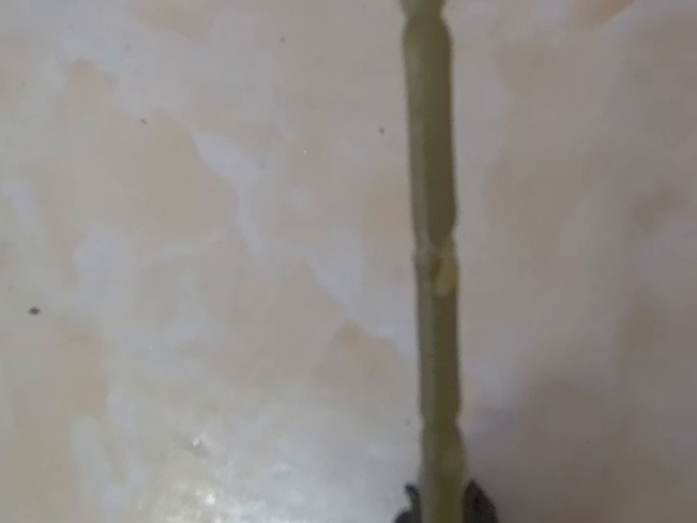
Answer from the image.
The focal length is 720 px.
checking depth order, the point at 23,371 or the point at 327,188 nearer the camera?

the point at 327,188

Which of these two is further from the camera: the point at 38,272, the point at 312,25?

the point at 38,272

i need the depth for the point at 192,102

104 millimetres

How far away from the viewer does the point at 131,282 sit?

112 millimetres

I want to know how far the point at 312,25 is from the point at 38,272.

57 millimetres

how far apart the point at 131,282 and the point at 232,447

27 millimetres

